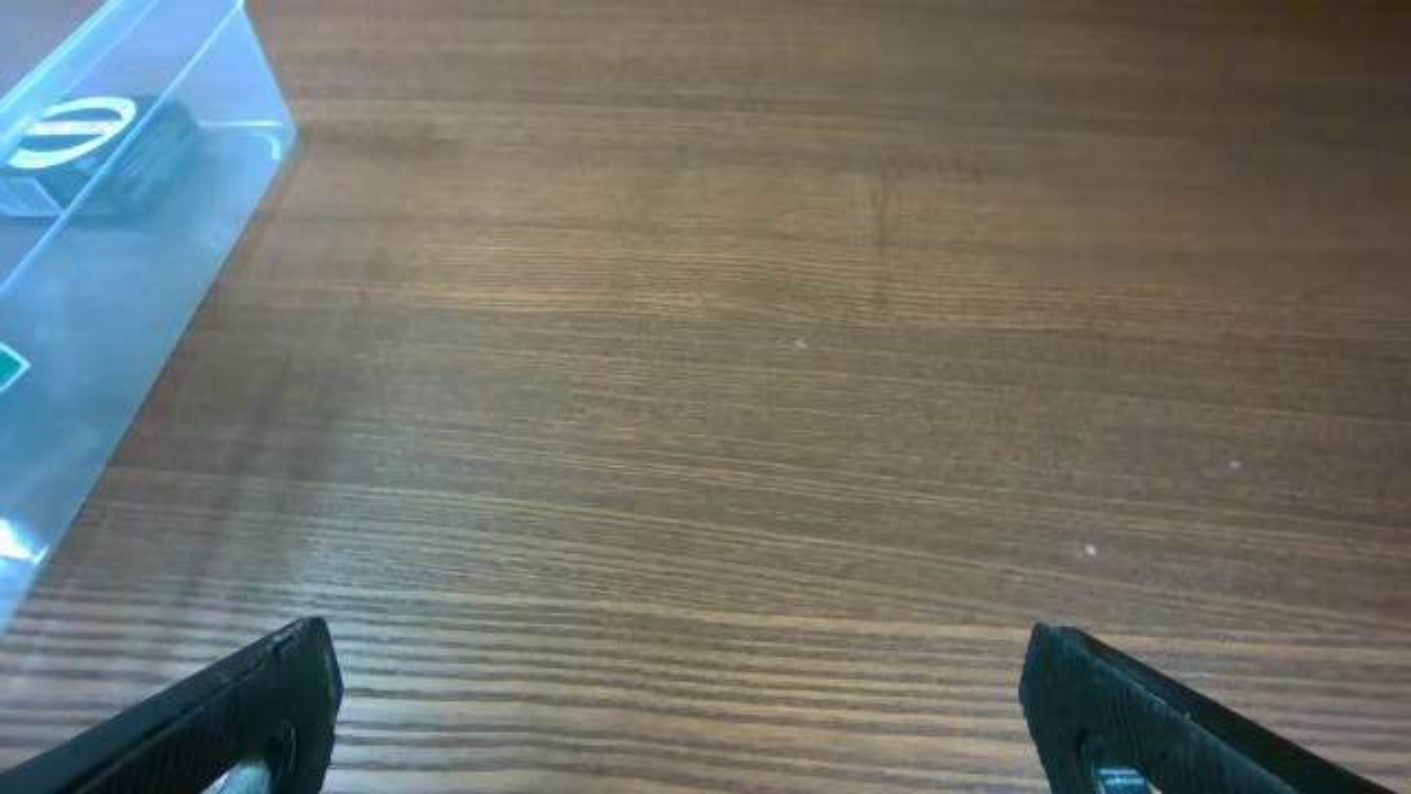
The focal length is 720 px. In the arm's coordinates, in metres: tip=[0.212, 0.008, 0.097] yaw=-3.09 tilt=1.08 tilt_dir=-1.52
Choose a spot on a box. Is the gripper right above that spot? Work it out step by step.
Box: at (144, 113)
Where the gripper would land: (694, 792)
Offset right in the picture ≈ -0.199 m
Offset up in the picture ≈ 0.201 m
Picture right, in the arm's axes = (cos(yaw), sin(yaw)) = (cos(-3.09), sin(-3.09)) = (-0.999, -0.052)
Picture up, in the arm's axes = (-sin(yaw), cos(yaw)) = (0.052, -0.999)
Move = offset right × picture right + offset up × picture up = -0.199 × (-0.999, -0.052) + 0.201 × (0.052, -0.999) = (0.209, -0.190) m
Goal = tip + move = (0.212, 0.008) + (0.209, -0.190) = (0.421, -0.182) m
Length of the move = √(0.209² + (-0.190)²) = 0.282 m
Lined up (within 0.02 m)? 0.282 ≥ 0.02, so no
